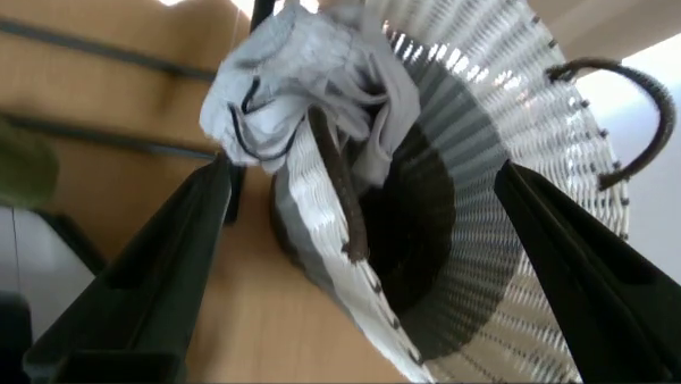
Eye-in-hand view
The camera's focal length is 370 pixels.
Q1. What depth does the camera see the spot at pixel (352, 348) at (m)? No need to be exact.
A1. That's 0.75 metres.

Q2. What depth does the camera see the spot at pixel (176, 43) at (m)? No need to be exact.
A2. That's 0.71 metres.

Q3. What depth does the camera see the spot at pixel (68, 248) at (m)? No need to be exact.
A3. That's 0.43 metres.

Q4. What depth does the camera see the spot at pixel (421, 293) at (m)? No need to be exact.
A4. That's 0.67 metres.

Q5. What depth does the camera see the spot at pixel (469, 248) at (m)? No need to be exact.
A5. That's 0.64 metres.

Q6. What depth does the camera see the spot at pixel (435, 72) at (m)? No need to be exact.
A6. That's 0.59 metres.

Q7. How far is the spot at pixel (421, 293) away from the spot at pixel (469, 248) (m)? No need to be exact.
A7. Around 0.12 metres, point to point.

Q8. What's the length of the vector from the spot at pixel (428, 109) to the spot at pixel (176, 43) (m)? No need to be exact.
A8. Looks like 0.50 metres.

